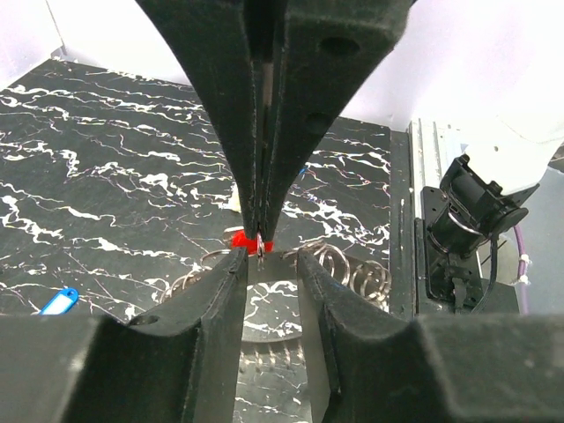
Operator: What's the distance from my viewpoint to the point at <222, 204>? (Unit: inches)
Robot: About 19.4 inches from the camera.
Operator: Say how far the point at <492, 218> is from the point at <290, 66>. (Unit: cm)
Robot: About 38.6 centimetres.
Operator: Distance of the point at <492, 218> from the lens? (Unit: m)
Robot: 0.380 metres or so.
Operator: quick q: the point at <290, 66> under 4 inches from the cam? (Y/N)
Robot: Y
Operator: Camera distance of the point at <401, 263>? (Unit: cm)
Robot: Roughly 46.3 centimetres from the viewpoint.
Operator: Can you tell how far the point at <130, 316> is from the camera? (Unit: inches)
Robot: The camera is 14.9 inches from the point at <130, 316>.
